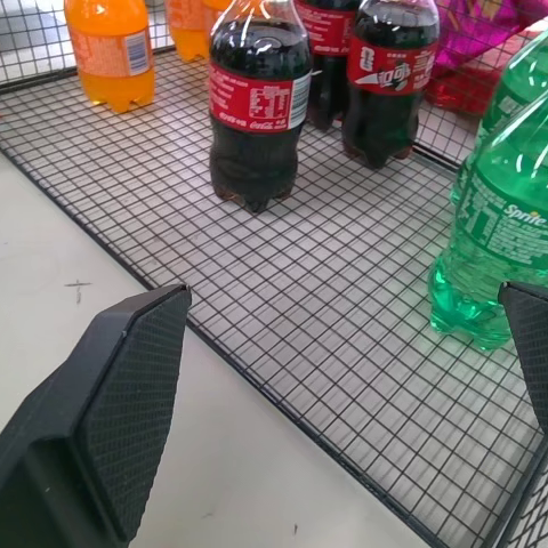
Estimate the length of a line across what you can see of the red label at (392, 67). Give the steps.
Physical size ~ 5.7 cm
Opposite edges: (349, 63), (429, 71)
Size in pixels = sqrt((429 - 349)**2 + (71 - 63)**2) = 80 px
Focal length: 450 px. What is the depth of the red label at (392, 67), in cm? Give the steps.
Depth = focal length * physical size / size in pixels = 450 * 5.7 / 80 = 32.1 cm
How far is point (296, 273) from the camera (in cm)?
29.0
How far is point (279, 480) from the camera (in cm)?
20.1
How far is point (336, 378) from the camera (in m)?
0.24
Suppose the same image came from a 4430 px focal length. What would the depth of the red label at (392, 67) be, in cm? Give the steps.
Depth = focal length * physical size / size in pixels = 4430 * 5.7 / 80 = 315.6 cm
